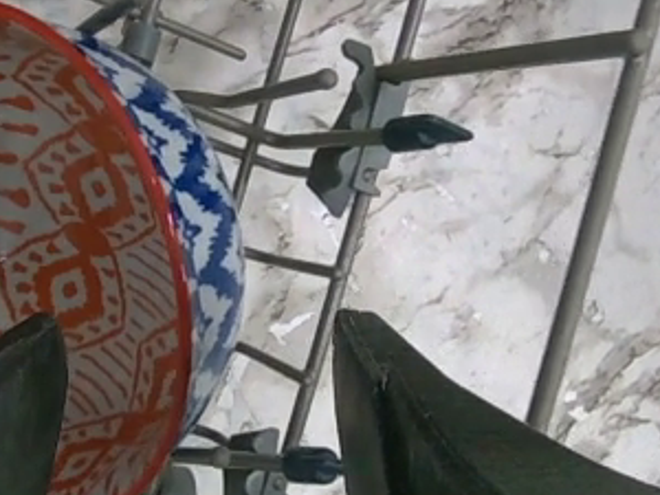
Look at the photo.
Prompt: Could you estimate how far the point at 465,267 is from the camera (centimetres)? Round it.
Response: 37 cm

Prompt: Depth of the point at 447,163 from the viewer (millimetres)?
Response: 357 mm

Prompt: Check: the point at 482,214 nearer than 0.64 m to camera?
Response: yes

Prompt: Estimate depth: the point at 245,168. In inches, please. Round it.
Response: 11 in

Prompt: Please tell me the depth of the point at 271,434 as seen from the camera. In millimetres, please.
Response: 234 mm

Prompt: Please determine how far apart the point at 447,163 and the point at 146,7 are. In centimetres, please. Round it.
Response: 16 cm

